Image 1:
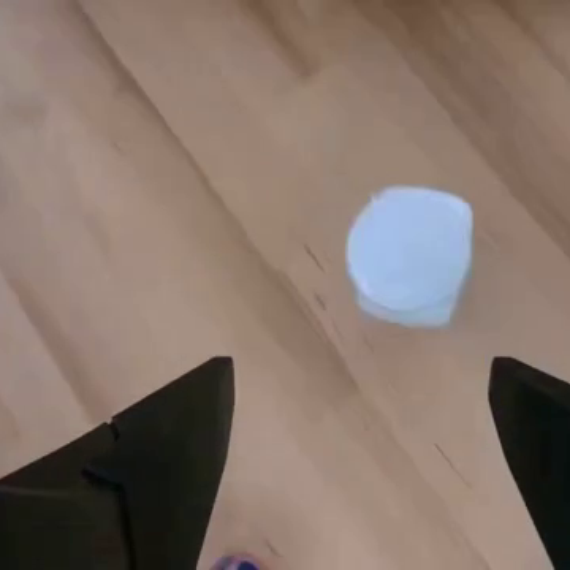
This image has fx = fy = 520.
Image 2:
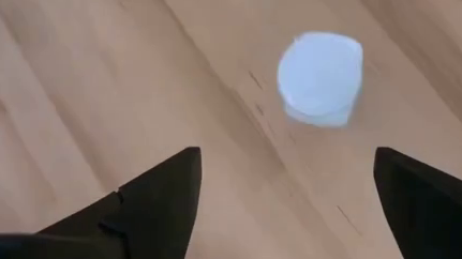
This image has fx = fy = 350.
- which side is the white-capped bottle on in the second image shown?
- Right.
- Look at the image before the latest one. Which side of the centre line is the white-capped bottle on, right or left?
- Right.
